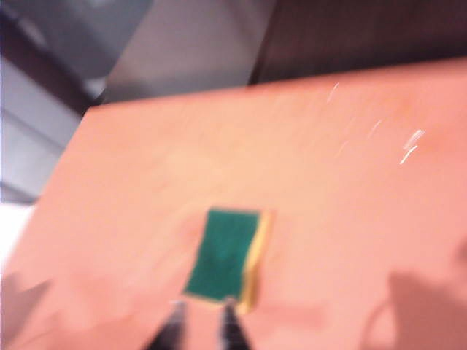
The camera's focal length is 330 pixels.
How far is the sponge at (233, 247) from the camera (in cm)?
33.7
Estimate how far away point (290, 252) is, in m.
0.351
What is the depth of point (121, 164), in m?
0.563
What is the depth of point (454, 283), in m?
0.275
